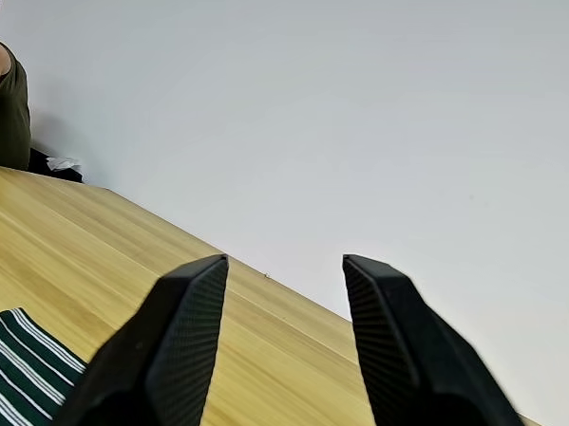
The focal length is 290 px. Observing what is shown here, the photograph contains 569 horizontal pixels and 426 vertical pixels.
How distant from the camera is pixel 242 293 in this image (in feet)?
2.052

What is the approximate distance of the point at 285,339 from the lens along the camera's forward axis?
0.510 m

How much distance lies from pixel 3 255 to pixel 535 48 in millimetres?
1019

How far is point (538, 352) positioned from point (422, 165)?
48.0 cm

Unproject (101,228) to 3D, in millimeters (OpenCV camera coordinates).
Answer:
(-413, 35, 656)

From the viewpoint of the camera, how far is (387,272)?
7.6cm

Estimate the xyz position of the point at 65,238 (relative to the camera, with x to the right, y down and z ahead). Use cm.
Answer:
(-40.9, 4.8, 54.1)

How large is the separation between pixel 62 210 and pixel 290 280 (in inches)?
22.36

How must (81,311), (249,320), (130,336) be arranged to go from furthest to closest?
(249,320) → (81,311) → (130,336)

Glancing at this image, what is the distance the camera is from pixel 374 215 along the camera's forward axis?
0.712m

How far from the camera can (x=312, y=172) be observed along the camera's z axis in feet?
2.500

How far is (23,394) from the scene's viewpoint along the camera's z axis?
0.231m

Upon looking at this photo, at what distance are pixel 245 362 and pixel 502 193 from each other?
62.7 cm

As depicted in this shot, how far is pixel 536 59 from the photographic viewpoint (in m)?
0.604

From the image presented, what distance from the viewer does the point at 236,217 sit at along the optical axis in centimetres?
84.0

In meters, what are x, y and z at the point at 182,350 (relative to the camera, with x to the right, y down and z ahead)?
(-0.023, 0.032, 0.064)

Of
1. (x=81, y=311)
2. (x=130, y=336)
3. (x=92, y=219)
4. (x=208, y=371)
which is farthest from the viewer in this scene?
(x=92, y=219)

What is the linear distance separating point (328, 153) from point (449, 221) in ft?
1.081

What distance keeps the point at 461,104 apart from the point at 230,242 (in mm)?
666

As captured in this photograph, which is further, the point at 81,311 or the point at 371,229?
the point at 371,229

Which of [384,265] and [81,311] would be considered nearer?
[384,265]

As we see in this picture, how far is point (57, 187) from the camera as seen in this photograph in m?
0.796

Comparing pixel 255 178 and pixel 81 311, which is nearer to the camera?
pixel 81 311
